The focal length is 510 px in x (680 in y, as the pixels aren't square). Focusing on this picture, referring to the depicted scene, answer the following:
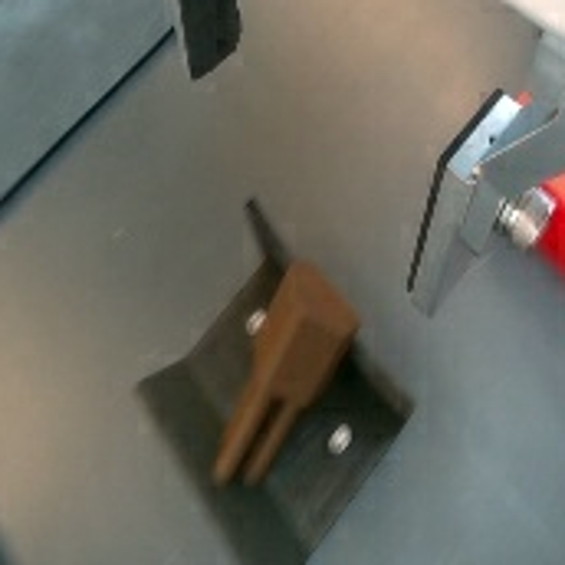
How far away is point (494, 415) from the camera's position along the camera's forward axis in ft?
1.020

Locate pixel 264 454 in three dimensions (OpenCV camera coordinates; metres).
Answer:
(-0.010, 0.074, 0.298)

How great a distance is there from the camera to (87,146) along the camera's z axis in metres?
0.392

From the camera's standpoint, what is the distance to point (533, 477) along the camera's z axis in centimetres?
30.0

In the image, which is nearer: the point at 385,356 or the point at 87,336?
the point at 385,356

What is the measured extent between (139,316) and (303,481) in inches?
5.48

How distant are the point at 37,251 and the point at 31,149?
59mm

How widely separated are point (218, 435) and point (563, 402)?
0.683 ft

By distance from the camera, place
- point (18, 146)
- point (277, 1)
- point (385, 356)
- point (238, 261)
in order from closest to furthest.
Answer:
1. point (385, 356)
2. point (238, 261)
3. point (18, 146)
4. point (277, 1)

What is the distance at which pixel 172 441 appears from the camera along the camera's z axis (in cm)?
29.4

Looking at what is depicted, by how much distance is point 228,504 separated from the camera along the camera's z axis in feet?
0.947

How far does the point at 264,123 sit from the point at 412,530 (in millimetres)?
230

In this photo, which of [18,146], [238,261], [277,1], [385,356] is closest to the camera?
[385,356]

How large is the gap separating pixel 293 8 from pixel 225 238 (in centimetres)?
15.4

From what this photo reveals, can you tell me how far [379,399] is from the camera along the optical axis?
31.4 centimetres

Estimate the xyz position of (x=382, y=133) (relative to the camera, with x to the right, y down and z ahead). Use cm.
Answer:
(7.2, -8.1, 36.5)

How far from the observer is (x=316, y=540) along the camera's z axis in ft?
0.988

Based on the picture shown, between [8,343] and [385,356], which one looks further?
[8,343]

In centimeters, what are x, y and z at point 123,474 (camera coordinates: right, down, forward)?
(-10.1, 9.1, 33.0)

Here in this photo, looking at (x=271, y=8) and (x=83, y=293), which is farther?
(x=271, y=8)

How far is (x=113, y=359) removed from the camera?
34.9 centimetres

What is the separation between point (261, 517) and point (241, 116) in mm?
213

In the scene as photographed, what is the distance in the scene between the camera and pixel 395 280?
0.338 meters
